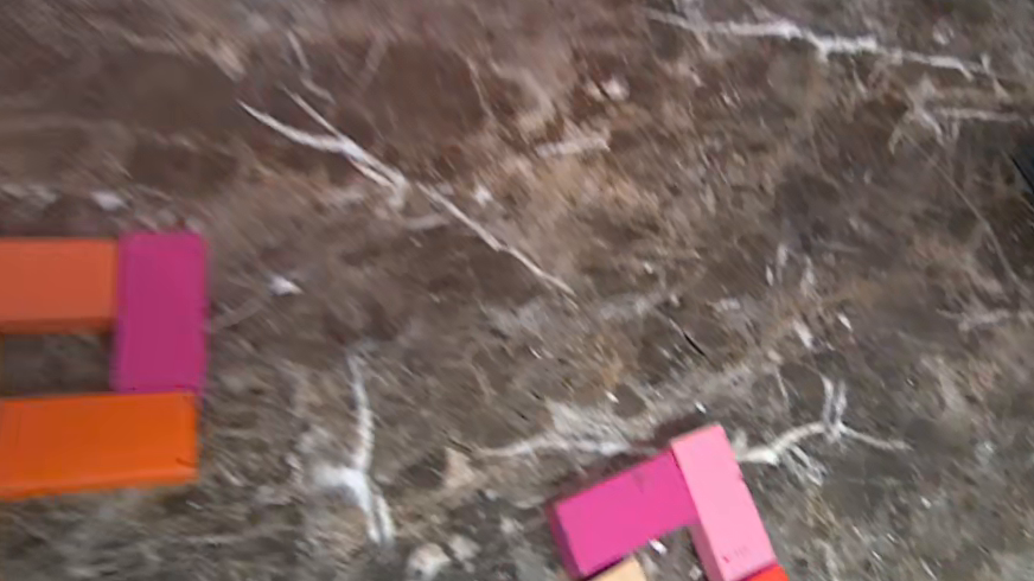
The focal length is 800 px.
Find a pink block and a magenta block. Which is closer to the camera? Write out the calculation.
Pink block: at (160, 260), depth ≈ 30.7 cm
Magenta block: at (634, 506), depth ≈ 33.8 cm
Compare the depths: 30.7 < 33.8
Closer to the camera: pink block
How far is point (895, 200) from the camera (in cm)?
50.4
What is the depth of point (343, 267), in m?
0.349
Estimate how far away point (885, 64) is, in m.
0.561
